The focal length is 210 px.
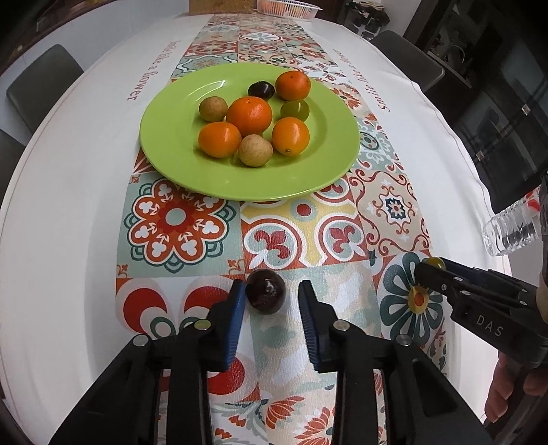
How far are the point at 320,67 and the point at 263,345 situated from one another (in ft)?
1.332

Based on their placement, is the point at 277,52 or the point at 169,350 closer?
the point at 169,350

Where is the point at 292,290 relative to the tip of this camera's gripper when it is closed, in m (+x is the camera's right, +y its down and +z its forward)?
(0.015, 0.005, 0.011)

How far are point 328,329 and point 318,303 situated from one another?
19 millimetres

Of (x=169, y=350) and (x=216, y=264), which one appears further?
(x=216, y=264)

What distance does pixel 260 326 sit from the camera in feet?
0.425

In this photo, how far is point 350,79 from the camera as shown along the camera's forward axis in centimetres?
28.4

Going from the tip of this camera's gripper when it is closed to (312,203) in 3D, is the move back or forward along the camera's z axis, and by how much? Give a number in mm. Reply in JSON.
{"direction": "forward", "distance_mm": 39}

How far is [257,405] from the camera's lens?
108mm

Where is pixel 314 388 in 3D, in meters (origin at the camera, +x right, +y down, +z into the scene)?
(0.031, 0.111, 0.117)

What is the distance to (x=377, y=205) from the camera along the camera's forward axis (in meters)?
0.180

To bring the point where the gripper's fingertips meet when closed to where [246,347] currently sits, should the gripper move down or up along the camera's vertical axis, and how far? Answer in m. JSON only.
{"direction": "down", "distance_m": 0.041}

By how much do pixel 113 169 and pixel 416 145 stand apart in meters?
0.384

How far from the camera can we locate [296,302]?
13.9 cm

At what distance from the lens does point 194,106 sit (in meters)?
0.185

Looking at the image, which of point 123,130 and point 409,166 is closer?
point 123,130

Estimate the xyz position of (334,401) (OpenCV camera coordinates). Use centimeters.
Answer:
(4.7, 12.5, 11.4)

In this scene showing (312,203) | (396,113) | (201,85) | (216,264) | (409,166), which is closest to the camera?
(216,264)

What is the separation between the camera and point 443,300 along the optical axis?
0.513 feet

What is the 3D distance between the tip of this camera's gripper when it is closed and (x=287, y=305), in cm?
2.0

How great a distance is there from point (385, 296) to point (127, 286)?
20.1 cm

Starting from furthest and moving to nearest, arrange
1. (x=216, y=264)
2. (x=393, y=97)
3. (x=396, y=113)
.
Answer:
1. (x=393, y=97)
2. (x=396, y=113)
3. (x=216, y=264)

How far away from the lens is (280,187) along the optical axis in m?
0.148

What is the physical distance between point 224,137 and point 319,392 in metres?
0.201

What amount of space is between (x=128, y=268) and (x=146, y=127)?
125mm

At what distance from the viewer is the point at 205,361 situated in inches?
2.55

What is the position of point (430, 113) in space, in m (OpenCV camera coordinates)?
(0.365, -0.273, 0.320)
